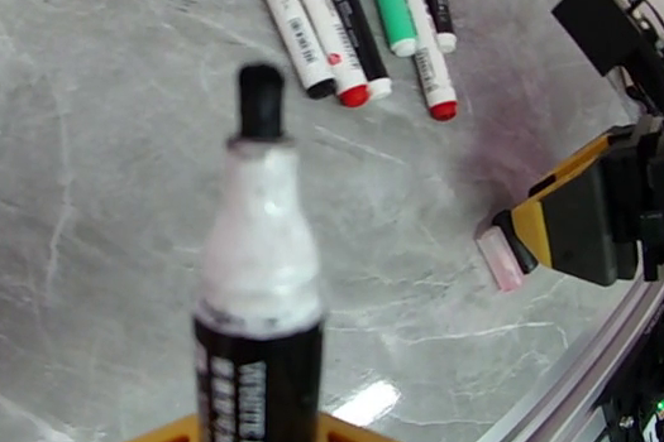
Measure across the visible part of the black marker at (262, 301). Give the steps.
Actual size: about 1.3 cm
Endpoints: (197, 301), (323, 301)
Size in the image = 323 - 197 = 126 px
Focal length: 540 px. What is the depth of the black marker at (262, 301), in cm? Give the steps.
Depth = focal length * actual size / size in the image = 540 * 1.3 / 126 = 5.6 cm
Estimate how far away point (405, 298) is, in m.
0.25
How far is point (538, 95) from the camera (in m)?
0.33
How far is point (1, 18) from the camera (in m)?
0.22
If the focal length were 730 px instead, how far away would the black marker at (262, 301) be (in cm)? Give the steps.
Depth = focal length * actual size / size in the image = 730 * 1.3 / 126 = 7.5 cm
